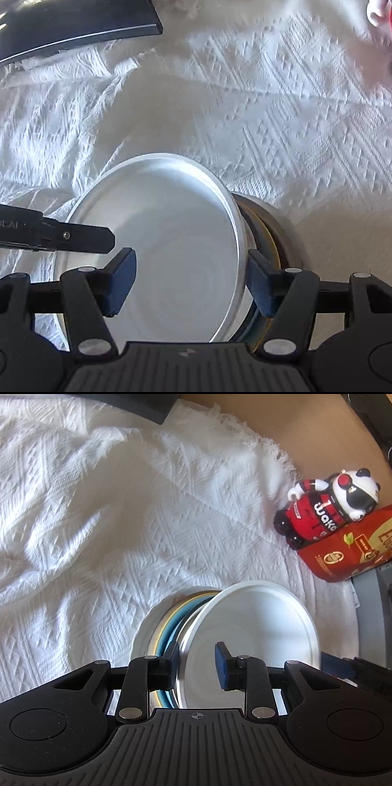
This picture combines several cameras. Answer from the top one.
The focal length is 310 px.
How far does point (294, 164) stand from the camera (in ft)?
1.07

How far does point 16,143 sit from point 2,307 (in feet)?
1.73

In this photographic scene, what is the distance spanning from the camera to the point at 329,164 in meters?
0.31

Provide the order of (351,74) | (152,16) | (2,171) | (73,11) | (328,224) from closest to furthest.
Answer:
1. (328,224)
2. (351,74)
3. (152,16)
4. (73,11)
5. (2,171)

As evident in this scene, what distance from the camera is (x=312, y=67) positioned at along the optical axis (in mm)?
353

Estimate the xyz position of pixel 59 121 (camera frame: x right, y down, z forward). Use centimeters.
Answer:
(-21.6, -11.6, 45.8)

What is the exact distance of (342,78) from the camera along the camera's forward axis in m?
0.34

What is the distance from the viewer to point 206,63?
40.2 cm

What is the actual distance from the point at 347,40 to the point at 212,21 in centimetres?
19.1

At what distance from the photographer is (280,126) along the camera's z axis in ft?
1.16

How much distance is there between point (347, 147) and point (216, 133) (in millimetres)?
158

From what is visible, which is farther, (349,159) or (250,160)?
(250,160)

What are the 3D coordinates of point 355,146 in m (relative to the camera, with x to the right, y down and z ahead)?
(0.172, -0.052, 0.308)

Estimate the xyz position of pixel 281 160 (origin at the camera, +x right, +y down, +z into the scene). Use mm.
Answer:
(94, -38, 333)

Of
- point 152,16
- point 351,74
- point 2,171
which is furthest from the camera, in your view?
point 2,171

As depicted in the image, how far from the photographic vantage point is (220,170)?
356mm

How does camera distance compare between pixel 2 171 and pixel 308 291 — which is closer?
pixel 308 291

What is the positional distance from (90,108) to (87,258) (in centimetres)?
30.5

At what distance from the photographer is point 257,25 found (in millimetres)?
382

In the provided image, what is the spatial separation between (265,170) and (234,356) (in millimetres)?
292

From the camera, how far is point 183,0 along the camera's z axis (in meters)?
0.39

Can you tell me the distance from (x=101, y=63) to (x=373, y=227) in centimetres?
42.6

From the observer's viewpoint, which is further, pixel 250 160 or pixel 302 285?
pixel 250 160
